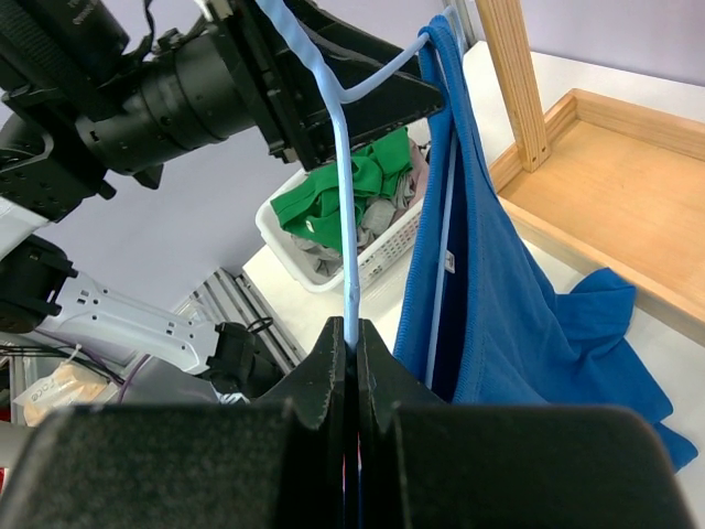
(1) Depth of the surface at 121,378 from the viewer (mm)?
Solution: 866mm
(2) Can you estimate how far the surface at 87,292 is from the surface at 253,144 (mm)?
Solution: 433mm
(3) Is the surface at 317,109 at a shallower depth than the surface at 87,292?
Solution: yes
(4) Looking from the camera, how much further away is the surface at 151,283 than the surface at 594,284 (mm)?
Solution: 320mm
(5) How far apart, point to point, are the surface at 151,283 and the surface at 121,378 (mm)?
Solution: 206mm
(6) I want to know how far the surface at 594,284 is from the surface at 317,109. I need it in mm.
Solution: 444mm
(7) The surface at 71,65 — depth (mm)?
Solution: 214mm
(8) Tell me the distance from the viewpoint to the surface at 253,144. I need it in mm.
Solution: 816mm
